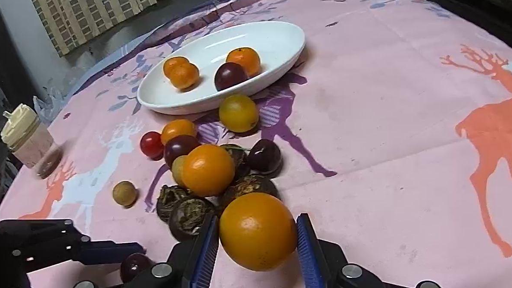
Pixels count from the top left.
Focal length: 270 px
In a coordinate system for this image where y increases upward, would the small orange fruit at (x=178, y=127) get a lower y value than the round fruit at (x=257, y=226)? -> no
If the small orange fruit at (x=178, y=127) tows the round fruit at (x=257, y=226) behind it, which way is the pair heading in the image, left or right? -> left
If the left half of the photo were blacked out, could you still see the part of the pink cloth at (x=381, y=131)? -> yes
If the small orange fruit at (x=178, y=127) were shoved sideways into the round fruit at (x=257, y=226), which side of the small orange fruit at (x=178, y=127) would take the hit, right or left, as the camera sees it? -> right
Suppose you list the objects from nearest to farthest relative to the camera. Is the small orange fruit at (x=178, y=127) listed earlier than the round fruit at (x=257, y=226)? -> no
Does the small orange fruit at (x=178, y=127) fail to be farther from the lens than the round fruit at (x=257, y=226)? -> no
